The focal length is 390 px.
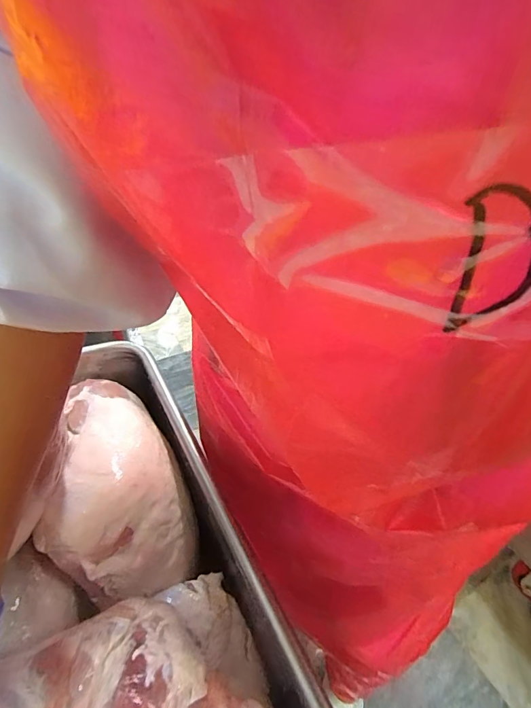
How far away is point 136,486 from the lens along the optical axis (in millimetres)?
476

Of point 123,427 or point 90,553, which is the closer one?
point 90,553

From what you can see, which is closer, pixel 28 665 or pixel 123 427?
pixel 28 665

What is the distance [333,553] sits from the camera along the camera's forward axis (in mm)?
441

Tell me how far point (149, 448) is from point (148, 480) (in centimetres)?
5.1

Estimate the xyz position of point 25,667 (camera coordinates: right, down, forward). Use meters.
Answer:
(-0.176, 0.230, 0.284)

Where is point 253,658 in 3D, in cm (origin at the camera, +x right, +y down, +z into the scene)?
(-1.3, 34.2, 43.5)

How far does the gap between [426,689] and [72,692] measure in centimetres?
96.0

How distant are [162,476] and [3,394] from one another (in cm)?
28.8

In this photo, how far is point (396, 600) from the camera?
1.464 ft

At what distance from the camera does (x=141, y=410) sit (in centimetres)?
58.1

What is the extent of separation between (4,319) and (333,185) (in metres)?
0.224

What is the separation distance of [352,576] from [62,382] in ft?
1.216

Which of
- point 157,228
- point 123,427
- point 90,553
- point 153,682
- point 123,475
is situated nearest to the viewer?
point 157,228

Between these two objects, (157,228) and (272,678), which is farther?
(272,678)

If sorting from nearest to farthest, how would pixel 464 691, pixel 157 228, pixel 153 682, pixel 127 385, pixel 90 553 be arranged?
pixel 157 228 < pixel 153 682 < pixel 90 553 < pixel 127 385 < pixel 464 691

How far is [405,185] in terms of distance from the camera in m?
0.076

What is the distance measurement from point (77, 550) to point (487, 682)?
3.398 feet

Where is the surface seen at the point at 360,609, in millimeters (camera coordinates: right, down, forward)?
(117, 311, 473)

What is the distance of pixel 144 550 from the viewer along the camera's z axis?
0.457 metres

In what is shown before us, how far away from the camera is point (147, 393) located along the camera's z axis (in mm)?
638

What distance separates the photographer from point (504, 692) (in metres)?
0.896

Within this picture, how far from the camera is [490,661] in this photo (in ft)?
3.081
